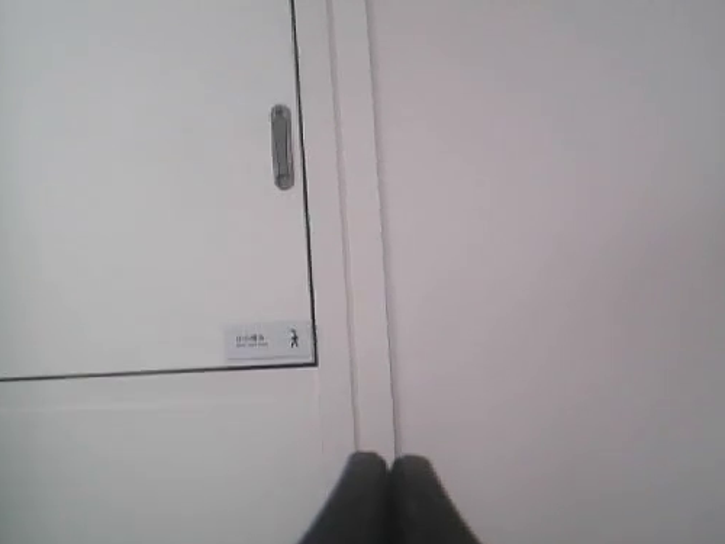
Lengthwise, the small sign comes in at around 0.15 m.
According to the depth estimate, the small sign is 1.19 m from the camera.
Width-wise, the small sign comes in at 0.06 m.
